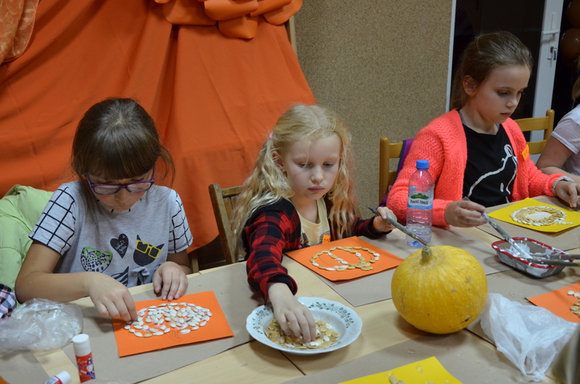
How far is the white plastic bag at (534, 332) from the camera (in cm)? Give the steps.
Endpoints: (481, 314), (560, 351)
True size ≈ 15.3 cm
Apparent size = √((560 − 481)² + (351 − 314)²) = 87 px
Focal length ≈ 500 px
Distance = focal length × true size ÷ apparent size = 500 × 15.3 ÷ 87 = 87.9 cm
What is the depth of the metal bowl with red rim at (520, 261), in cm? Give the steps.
Endpoints: (493, 242), (562, 269)
True size ≈ 17.9 cm
Apparent size = √((562 − 493)² + (269 − 242)²) = 74 px
Distance = focal length × true size ÷ apparent size = 500 × 17.9 ÷ 74 = 120.9 cm
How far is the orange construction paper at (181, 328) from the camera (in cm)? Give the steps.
Endpoints: (113, 331), (222, 310)
True size ≈ 20.8 cm
Apparent size = √((222 − 113)² + (331 − 310)²) = 111 px
Distance = focal length × true size ÷ apparent size = 500 × 20.8 ÷ 111 = 93.7 cm
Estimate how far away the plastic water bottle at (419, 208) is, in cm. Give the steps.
Endpoints: (422, 159), (418, 246)
True size ≈ 25.1 cm
Apparent size = √((422 − 418)² + (246 − 159)²) = 87 px
Distance = focal length × true size ÷ apparent size = 500 × 25.1 ÷ 87 = 144.3 cm
